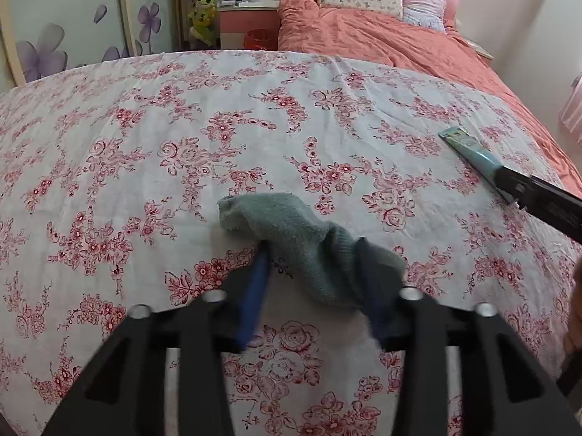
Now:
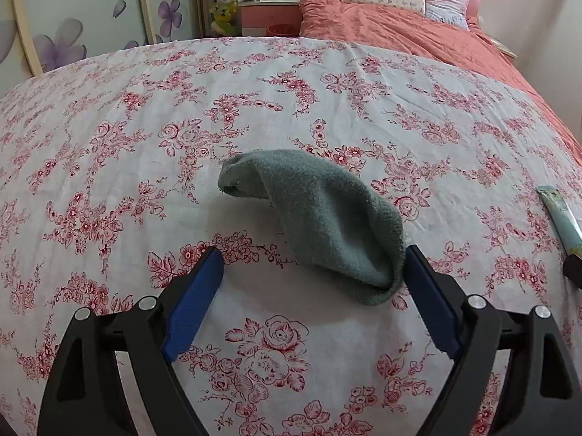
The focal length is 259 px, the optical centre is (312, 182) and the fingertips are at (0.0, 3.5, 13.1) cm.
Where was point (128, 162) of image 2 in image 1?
[130, 182]
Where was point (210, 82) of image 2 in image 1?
[203, 98]
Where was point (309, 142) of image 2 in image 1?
[304, 161]
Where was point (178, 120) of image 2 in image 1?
[176, 138]
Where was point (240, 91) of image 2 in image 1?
[234, 108]
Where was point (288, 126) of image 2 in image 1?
[282, 144]
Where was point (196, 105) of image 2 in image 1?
[191, 123]
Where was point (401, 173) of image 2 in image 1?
[388, 187]
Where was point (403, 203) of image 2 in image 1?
[392, 214]
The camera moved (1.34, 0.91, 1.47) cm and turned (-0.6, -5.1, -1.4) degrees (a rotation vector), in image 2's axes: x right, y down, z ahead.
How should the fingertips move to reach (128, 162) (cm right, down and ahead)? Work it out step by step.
Same point in image 1: (130, 182)
Lens distortion: too large to triangulate
Depth ≈ 14.9 cm
Right of the camera ≈ -13.1 cm
Down from the camera ≈ -1.4 cm
From the fingertips = (right, down, depth) − fingertips = (-13.1, -1.4, 14.9) − (0.0, 3.5, 13.1) = (-13.1, -4.9, 1.8) cm
Between the fingers? no
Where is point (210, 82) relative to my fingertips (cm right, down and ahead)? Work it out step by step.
Same point in image 1: (203, 98)
Lens distortion: large, but it mostly cancels out here
Corrected for the turn = (203, 98) rotated by (0.6, 5.1, 1.4) degrees = (231, 95)
Parallax in x = 231 − 210 = 21 px
Pixels from centre = 231 − 312 = -81 px
Depth = (focal length × move right − pixels from centre × move ahead) ÷ parallax = (259 × 1.34 − (-81) × 1.47) ÷ 21 = (347.06 − (-119.07)) ÷ 21 = 466.13 ÷ 21 = 22.2 cm
Right of the camera ≈ -9.8 cm
Down from the camera ≈ -9.7 cm
From the fingertips = (right, down, depth) − fingertips = (-9.8, -9.7, 22.2) − (0.0, 3.5, 13.1) = (-9.8, -13.2, 9.1) cm
Between the fingers? no
